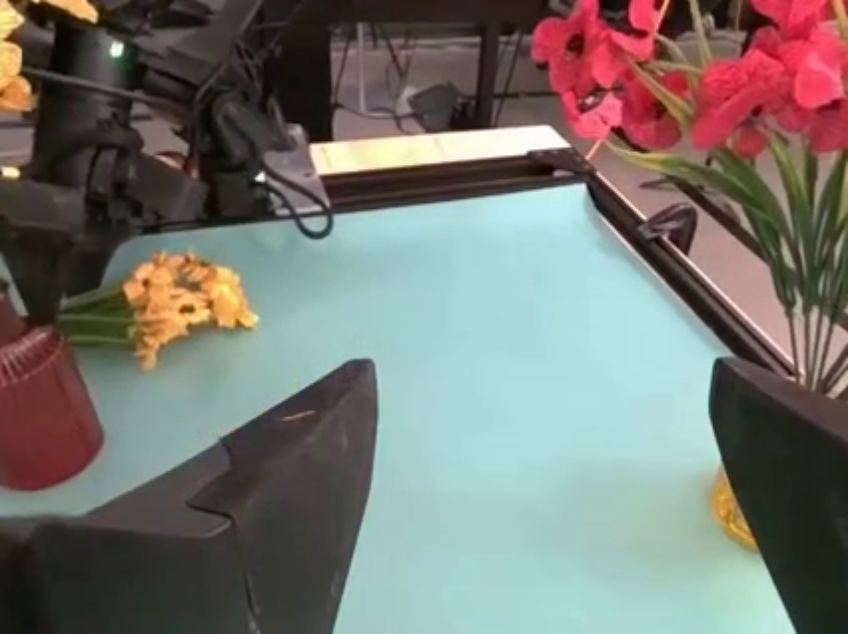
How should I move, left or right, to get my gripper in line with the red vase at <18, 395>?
Left.
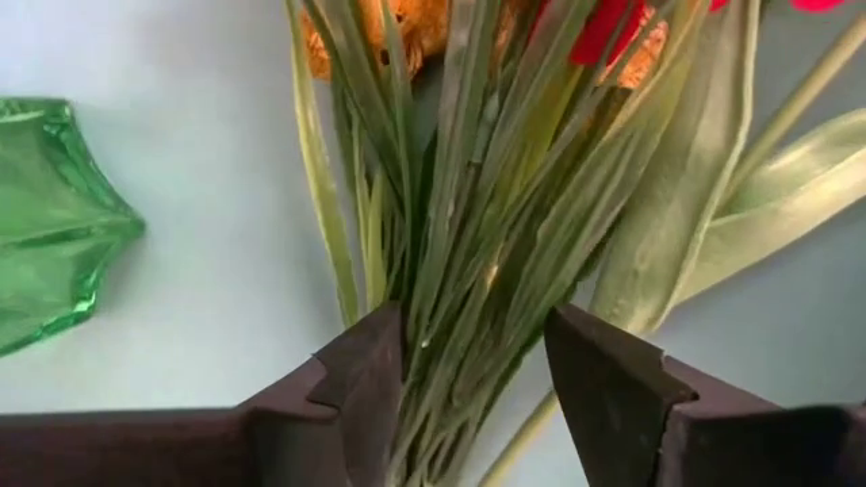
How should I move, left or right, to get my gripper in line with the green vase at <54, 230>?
Left.
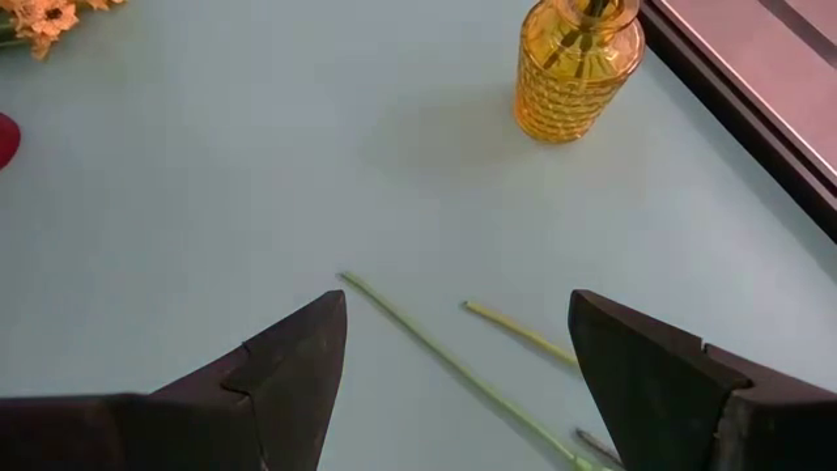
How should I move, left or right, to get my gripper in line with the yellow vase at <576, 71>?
Right.
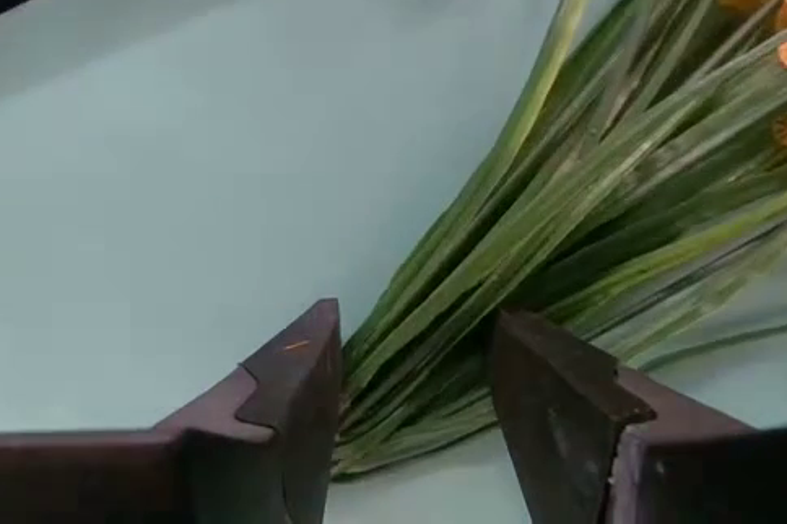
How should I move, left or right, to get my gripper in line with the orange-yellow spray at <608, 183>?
Right.
